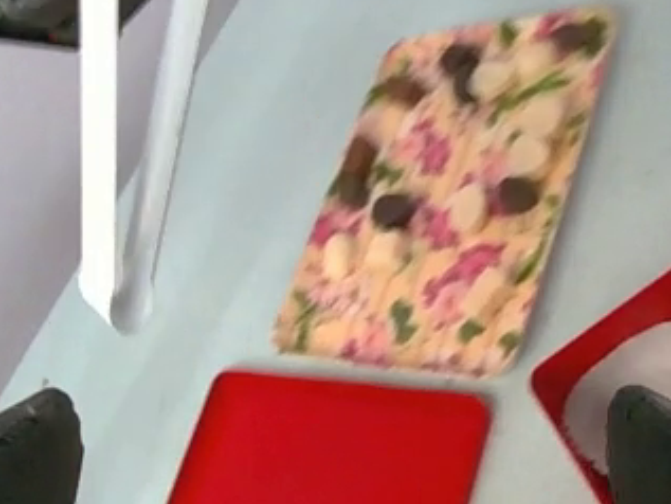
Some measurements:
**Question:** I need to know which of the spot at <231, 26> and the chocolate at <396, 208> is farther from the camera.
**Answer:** spot at <231, 26>

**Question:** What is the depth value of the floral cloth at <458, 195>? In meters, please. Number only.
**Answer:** 0.669

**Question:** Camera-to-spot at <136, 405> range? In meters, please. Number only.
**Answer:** 0.777

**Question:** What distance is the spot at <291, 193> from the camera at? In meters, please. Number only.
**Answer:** 0.798

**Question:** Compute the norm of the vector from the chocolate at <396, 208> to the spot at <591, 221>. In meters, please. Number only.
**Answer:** 0.160

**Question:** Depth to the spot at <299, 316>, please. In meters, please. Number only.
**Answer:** 0.706

